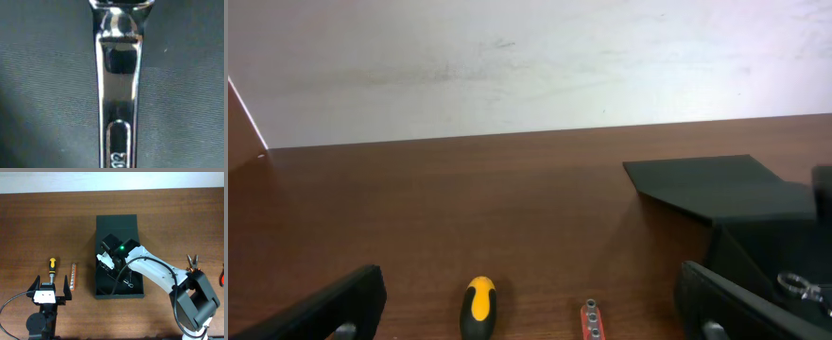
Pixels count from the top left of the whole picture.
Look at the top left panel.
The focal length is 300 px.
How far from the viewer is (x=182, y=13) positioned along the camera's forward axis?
0.408ft

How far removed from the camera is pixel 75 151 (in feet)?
0.477

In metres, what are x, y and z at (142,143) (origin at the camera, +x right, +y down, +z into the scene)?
(0.014, 0.028, 0.140)

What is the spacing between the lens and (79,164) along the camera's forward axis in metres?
0.147

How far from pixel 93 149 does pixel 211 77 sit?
2.50 inches

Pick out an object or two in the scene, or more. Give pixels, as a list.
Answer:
- shiny steel wrench (118, 88)

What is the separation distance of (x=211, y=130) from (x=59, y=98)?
71 millimetres

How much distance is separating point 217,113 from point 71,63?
68mm

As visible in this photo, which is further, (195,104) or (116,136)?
(195,104)

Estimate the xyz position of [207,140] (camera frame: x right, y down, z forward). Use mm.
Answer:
(44, 26, 136)

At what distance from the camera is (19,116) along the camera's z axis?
14.4 cm

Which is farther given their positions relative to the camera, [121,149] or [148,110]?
[148,110]

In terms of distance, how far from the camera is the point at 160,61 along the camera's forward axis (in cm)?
13.0

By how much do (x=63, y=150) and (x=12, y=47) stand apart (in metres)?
0.053

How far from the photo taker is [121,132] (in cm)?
7.9

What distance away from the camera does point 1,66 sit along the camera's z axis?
0.139 metres

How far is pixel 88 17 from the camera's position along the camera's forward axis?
12.9 centimetres

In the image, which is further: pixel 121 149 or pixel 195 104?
pixel 195 104
